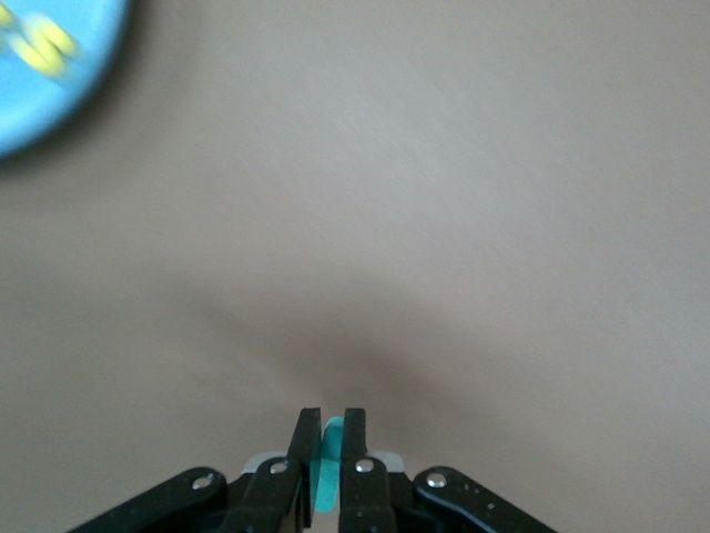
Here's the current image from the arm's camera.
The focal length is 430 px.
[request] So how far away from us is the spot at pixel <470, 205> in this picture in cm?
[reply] Seen from the camera, the spot at pixel <470, 205> lies at a depth of 21.4 cm.
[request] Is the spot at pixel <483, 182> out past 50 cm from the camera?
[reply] No.
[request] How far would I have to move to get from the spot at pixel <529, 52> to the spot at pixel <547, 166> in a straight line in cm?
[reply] Measured point to point, the spot at pixel <529, 52> and the spot at pixel <547, 166> are 5.5 cm apart.
